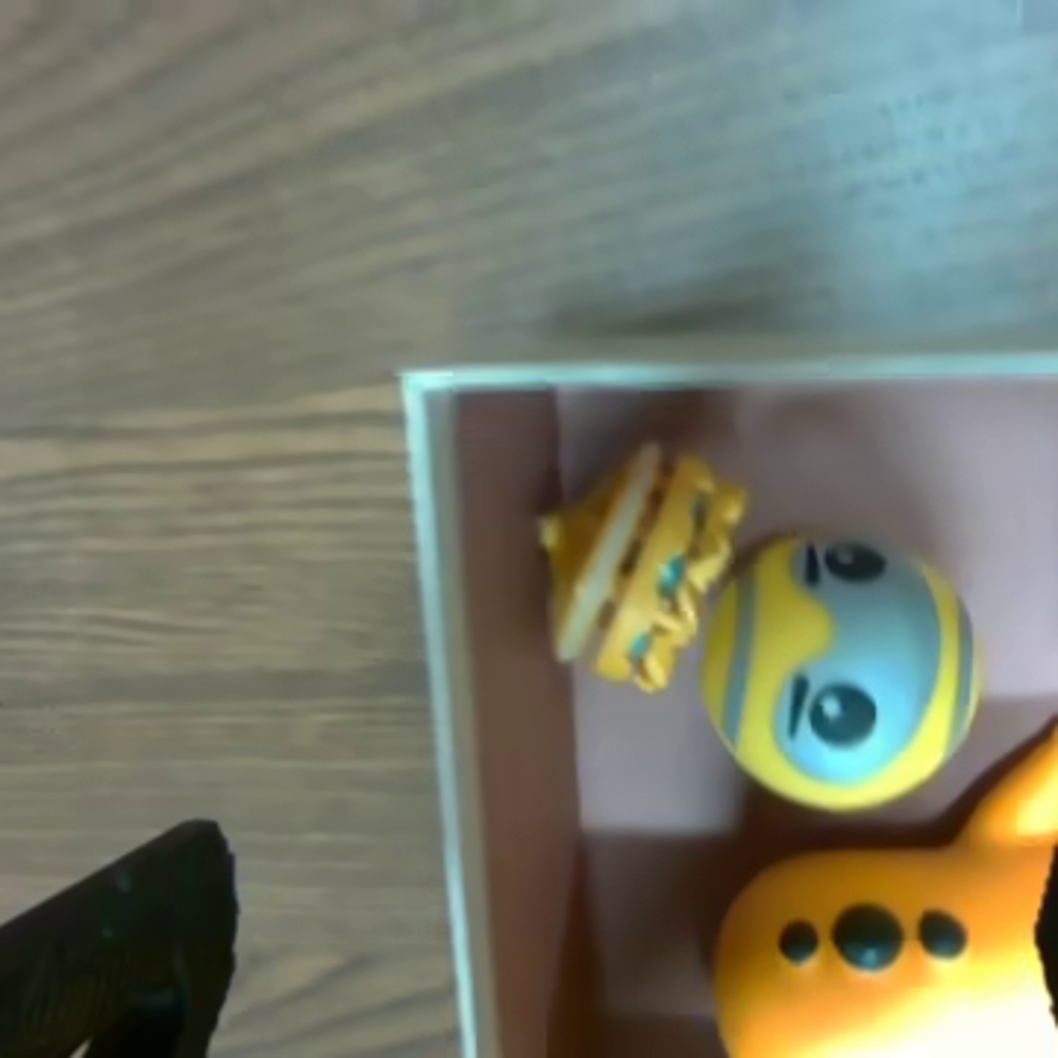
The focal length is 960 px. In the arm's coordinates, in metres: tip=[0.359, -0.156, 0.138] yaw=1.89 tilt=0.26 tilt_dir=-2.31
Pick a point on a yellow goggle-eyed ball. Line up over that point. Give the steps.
Yellow goggle-eyed ball: at (839, 686)
Going straight down, the gripper lands at: (703, 594)
Offset right in the picture ~ 0.026 m
Offset up in the picture ~ -0.014 m
Picture right, in the arm's axes = (cos(yaw), sin(yaw)) = (cos(1.89), sin(1.89)) = (-0.314, 0.949)
Picture up, in the arm's axes = (-sin(yaw), cos(yaw)) = (-0.949, -0.314)
Move = offset right * picture right + offset up * picture up = 0.026 * (-0.314, 0.949) + (-0.014) * (-0.949, -0.314) = (0.005, 0.029) m
Target = tip + move = (0.359, -0.156) + (0.005, 0.029) = (0.364, -0.127) m
Distance to move = sqrt(0.005**2 + 0.029**2) = 0.029 m
Lined up before moving (within 0.02 m)? 0.029 >= 0.02, so no
